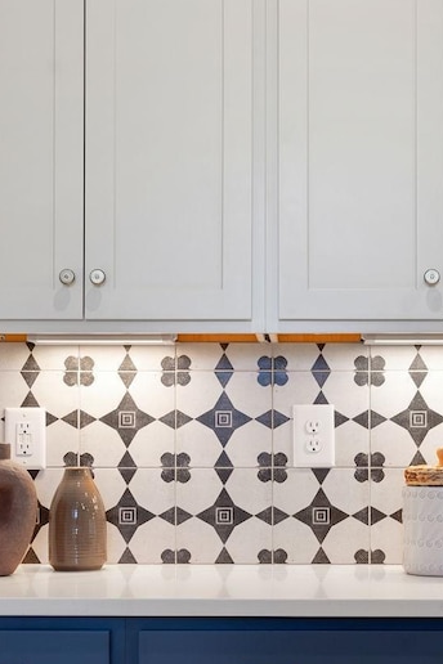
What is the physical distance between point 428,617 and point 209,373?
80 centimetres

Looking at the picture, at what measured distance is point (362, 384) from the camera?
243 centimetres

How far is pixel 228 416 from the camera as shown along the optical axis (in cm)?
243

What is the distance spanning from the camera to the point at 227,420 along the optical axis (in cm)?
243

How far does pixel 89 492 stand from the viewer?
2286 mm

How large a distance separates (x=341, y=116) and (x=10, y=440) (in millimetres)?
1008

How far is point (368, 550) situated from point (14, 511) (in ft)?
2.54

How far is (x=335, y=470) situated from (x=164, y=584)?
0.53 m

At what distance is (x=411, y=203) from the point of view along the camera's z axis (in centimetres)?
213

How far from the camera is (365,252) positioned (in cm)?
213

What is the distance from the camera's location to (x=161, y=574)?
2.24 m

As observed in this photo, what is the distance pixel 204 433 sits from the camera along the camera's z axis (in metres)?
2.43

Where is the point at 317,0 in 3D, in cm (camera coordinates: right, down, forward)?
(19, -64, 215)

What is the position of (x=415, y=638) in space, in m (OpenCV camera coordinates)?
(0.33, 0.53, 1.86)

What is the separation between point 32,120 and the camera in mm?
2176

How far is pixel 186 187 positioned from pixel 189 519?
2.44ft

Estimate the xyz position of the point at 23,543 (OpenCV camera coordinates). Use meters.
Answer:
(-0.39, 0.42, 2.19)

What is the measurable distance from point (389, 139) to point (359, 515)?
82cm
